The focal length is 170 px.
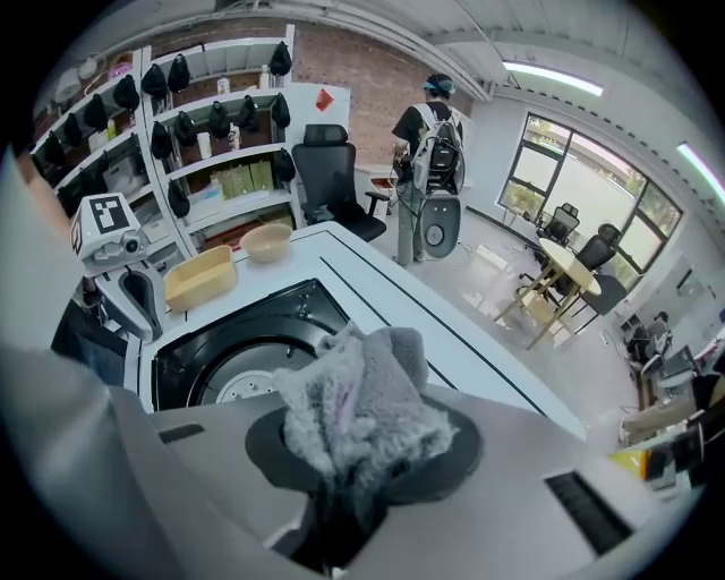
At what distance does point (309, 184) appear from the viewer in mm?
1169

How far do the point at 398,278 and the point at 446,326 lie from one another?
0.134 metres

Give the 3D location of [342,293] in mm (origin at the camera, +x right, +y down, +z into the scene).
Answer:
(-43, 3, 306)

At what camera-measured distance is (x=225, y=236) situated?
148.0cm

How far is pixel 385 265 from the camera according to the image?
36.9 centimetres

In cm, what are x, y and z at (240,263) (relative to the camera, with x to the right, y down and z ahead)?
(-29.7, -6.8, 34.9)

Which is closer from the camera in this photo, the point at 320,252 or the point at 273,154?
the point at 320,252

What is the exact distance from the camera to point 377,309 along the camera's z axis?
0.287 meters

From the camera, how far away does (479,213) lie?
3456mm

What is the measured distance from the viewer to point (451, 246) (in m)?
1.284

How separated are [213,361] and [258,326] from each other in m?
0.057

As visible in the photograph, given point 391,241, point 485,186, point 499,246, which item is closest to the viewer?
point 391,241

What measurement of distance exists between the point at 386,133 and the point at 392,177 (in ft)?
2.899

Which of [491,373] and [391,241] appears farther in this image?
[391,241]

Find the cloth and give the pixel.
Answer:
(364, 397)

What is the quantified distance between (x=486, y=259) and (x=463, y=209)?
222.4cm

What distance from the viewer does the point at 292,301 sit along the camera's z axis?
0.597 ft

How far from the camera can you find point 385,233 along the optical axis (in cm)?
221.4
